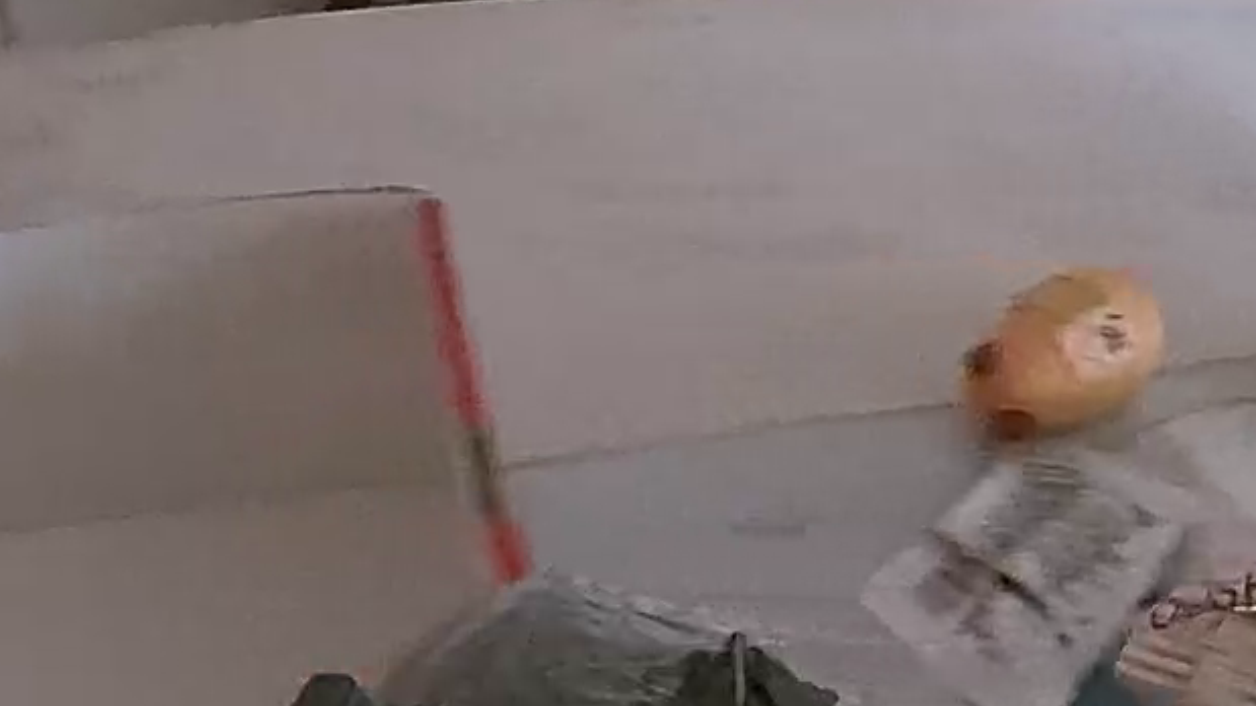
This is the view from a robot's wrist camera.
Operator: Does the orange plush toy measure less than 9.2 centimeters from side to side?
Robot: Yes
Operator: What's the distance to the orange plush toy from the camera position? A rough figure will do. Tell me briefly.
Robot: Measured from the camera, the orange plush toy is 46 centimeters away.
